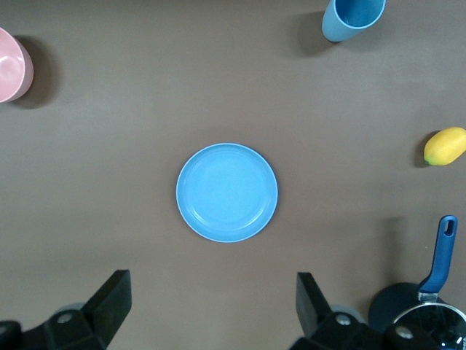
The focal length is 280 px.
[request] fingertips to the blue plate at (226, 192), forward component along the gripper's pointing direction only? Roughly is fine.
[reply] Approximately 40 cm
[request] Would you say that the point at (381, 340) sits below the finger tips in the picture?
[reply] Yes
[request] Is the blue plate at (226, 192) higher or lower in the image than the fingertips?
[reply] Higher
